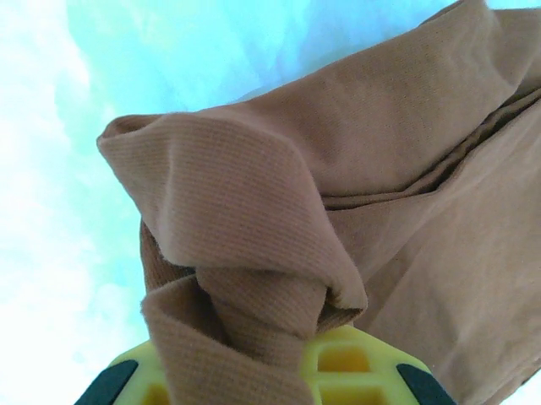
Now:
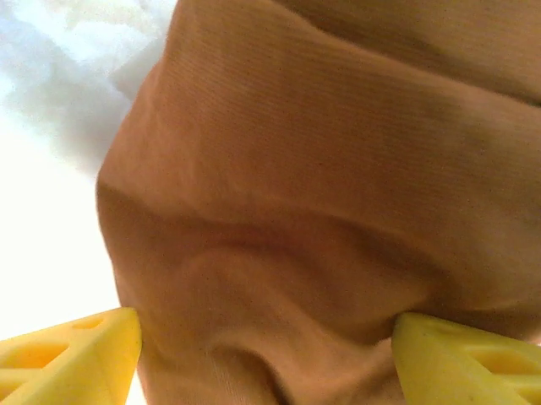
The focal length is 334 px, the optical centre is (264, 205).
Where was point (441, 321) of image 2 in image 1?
on the gripper
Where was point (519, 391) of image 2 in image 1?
on the gripper
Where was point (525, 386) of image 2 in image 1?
on the gripper
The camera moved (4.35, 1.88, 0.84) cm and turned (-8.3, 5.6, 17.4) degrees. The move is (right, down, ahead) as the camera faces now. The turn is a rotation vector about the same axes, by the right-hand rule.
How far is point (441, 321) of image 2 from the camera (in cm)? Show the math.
Same point in image 1: it moves with the camera, so can't triangulate
Estimated depth ≈ 8.3 cm
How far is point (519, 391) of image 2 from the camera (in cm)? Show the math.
Same point in image 1: it moves with the camera, so can't triangulate
Estimated depth ≈ 5.8 cm
